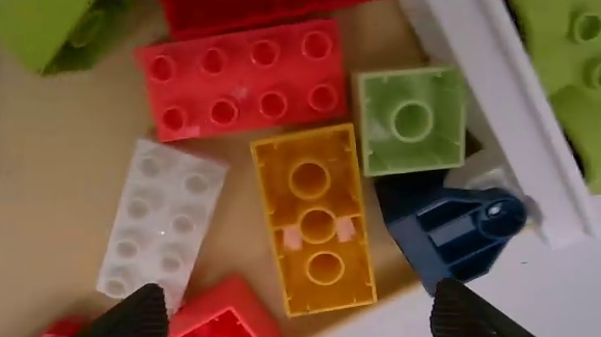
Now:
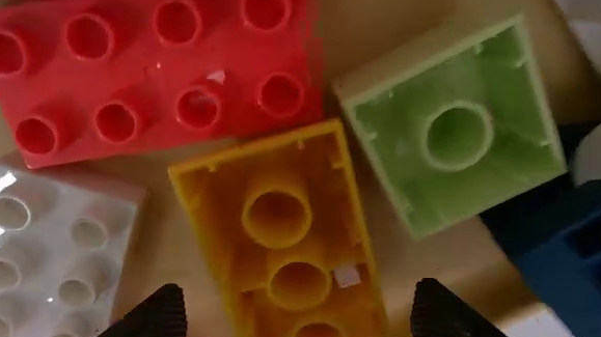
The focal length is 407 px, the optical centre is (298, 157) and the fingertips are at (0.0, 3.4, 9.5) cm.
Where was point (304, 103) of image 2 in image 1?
[336, 104]
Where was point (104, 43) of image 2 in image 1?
[221, 64]
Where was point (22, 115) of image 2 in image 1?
[167, 106]
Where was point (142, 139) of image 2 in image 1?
[238, 123]
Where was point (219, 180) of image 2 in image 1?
[277, 155]
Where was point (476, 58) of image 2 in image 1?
[433, 81]
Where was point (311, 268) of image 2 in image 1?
[325, 215]
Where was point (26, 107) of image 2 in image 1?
[170, 101]
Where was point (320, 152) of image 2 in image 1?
[338, 141]
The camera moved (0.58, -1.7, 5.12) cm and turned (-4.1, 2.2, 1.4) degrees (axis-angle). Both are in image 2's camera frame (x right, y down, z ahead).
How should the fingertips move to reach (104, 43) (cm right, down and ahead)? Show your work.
In image 1: (221, 64)
Lens distortion: small
Corrected for the turn = (221, 64) rotated by (4.1, -2.2, -1.4) degrees = (200, 34)
Shift in x = 200 - 104 = 96 px
Pixels from centre = 200 - 298 = -98 px
Depth = (focal length * move right - pixels from centre * move ahead) / shift = (407 * 0.58 - (-98) * 5.12) / 96 = (236.06 - (-501.76)) / 96 = 737.82 / 96 = 7.7 cm
Right of the camera = (x - centre x) * depth / focal length = (104 - 298) * 7.7 / 407 = -3.7 cm
Down from the camera = (y - centre y) * depth / focal length = (43 - 157) * 7.7 / 407 = -2.2 cm
From the fingertips = (right, down, depth) - fingertips = (-3.7, -2.2, 7.7) - (0.0, 3.4, 9.5) = (-3.7, -5.6, -1.8) cm
Between the fingers? no
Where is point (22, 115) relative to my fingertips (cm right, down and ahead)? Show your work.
In image 1: (167, 106)
Lens distortion: small
Corrected for the turn = (167, 106) rotated by (4.1, -2.2, -1.4) degrees = (146, 79)
Shift in x = 146 - 22 = 124 px
Pixels from centre = 146 - 298 = -152 px
Depth = (focal length * move right - pixels from centre * move ahead) / shift = (407 * 0.58 - (-152) * 5.12) / 124 = (236.06 - (-778.24)) / 124 = 1014.3 / 124 = 8.2 cm
Right of the camera = (x - centre x) * depth / focal length = (22 - 298) * 8.2 / 407 = -5.6 cm
Down from the camera = (y - centre y) * depth / focal length = (115 - 157) * 8.2 / 407 = -0.8 cm
From the fingertips = (right, down, depth) - fingertips = (-5.6, -0.8, 8.2) - (0.0, 3.4, 9.5) = (-5.6, -4.2, -1.3) cm
Between the fingers? no
